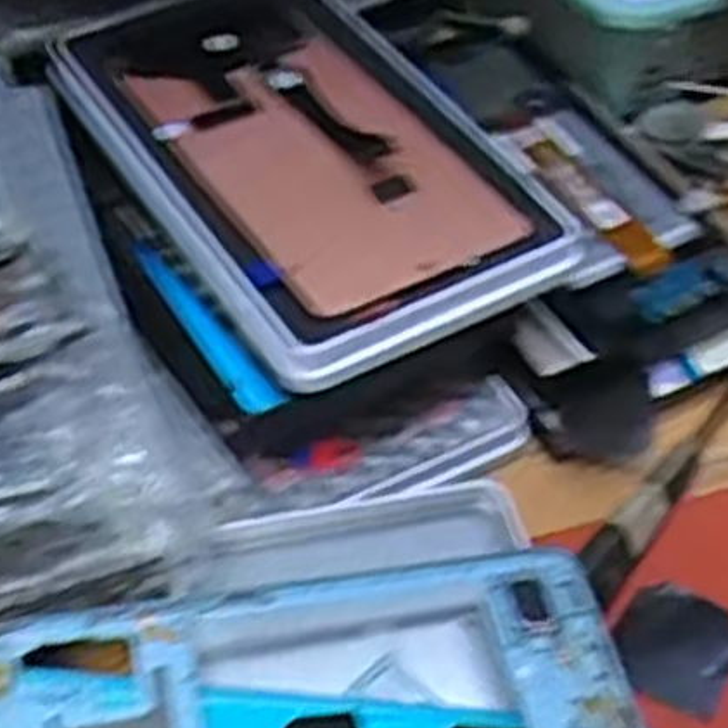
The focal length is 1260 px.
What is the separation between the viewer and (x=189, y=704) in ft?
1.01

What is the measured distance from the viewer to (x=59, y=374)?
305 mm

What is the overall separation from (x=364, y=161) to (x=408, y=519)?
11.3 centimetres

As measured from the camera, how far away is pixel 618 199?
44.5cm

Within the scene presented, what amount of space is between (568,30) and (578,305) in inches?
5.54

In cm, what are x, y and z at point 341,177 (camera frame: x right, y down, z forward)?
(-0.7, -5.7, 39.4)

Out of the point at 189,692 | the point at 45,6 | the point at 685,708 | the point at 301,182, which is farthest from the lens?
the point at 45,6

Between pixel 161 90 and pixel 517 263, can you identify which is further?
pixel 161 90

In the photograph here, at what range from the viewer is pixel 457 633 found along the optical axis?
0.35 metres

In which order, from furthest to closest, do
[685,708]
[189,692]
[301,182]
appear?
[301,182]
[685,708]
[189,692]

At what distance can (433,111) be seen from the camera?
0.41 m

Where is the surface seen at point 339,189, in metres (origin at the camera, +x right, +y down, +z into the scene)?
(-0.007, -0.053, 0.389)

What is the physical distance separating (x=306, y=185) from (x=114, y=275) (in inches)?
2.56

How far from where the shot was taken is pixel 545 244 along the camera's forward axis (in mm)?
372

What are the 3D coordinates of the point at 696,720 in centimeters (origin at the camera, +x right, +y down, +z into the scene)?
(9.2, 9.9, 34.0)

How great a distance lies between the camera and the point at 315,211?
0.38 metres

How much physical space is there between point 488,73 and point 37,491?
0.890ft

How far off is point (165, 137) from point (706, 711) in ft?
0.79

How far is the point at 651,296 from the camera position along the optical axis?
416 millimetres

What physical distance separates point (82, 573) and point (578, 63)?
0.966 feet

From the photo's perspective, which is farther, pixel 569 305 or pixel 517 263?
pixel 569 305

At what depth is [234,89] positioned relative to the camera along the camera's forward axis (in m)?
0.43

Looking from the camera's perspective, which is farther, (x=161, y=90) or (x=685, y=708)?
(x=161, y=90)
